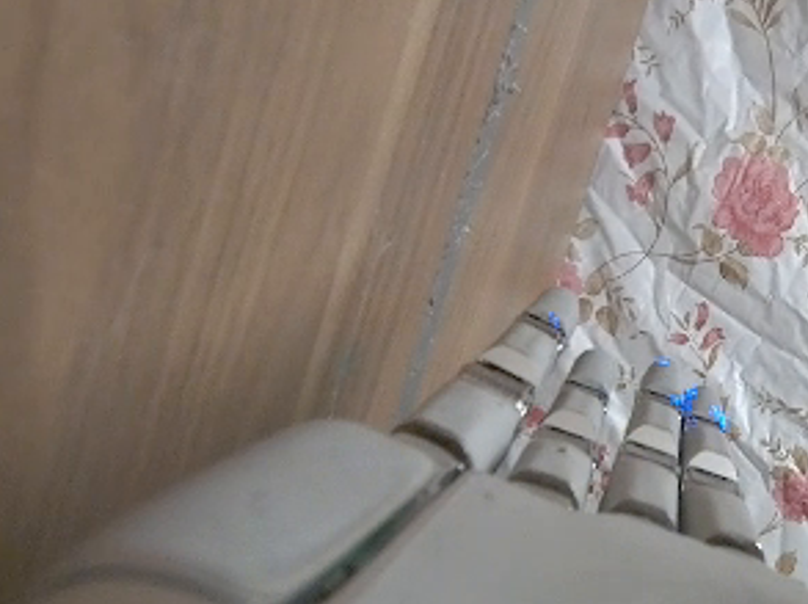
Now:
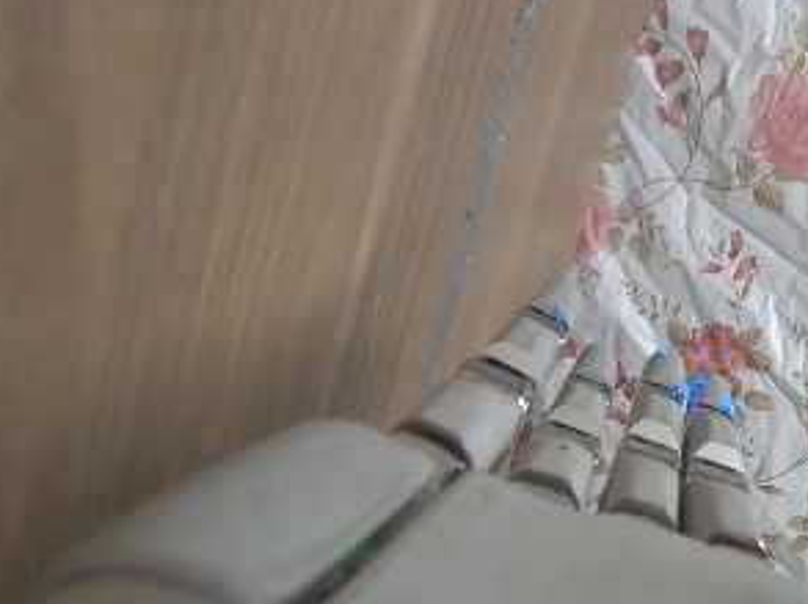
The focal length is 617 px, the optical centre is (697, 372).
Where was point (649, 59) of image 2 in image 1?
[618, 141]
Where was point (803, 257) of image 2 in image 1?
[768, 328]
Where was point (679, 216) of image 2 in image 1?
[647, 288]
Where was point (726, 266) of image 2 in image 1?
[693, 336]
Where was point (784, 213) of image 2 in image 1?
[748, 286]
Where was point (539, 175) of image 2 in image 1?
[506, 255]
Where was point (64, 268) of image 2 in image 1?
[15, 390]
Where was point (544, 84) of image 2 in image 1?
[511, 172]
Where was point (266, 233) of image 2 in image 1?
[223, 336]
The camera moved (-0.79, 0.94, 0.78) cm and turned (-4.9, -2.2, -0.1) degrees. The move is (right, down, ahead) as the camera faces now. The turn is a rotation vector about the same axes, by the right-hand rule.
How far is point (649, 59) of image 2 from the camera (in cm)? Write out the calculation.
Match in image 1: (618, 141)
Lens distortion: small, but non-square pixels can throw off triangulation
Estimated depth ≈ 50.7 cm
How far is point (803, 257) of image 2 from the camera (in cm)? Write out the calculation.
Match in image 1: (768, 328)
Lens distortion: small, but non-square pixels can throw off triangulation
Estimated depth ≈ 53.6 cm
